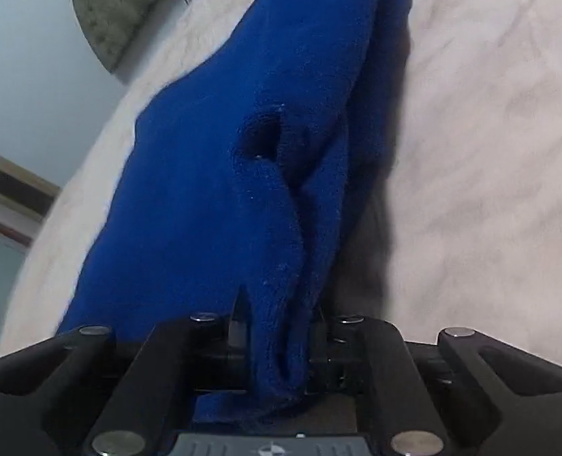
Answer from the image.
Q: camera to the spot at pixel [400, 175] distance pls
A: Close to 17.1 cm.
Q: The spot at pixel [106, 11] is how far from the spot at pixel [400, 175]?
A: I get 145.4 cm.
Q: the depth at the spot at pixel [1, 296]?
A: About 146.3 cm from the camera.
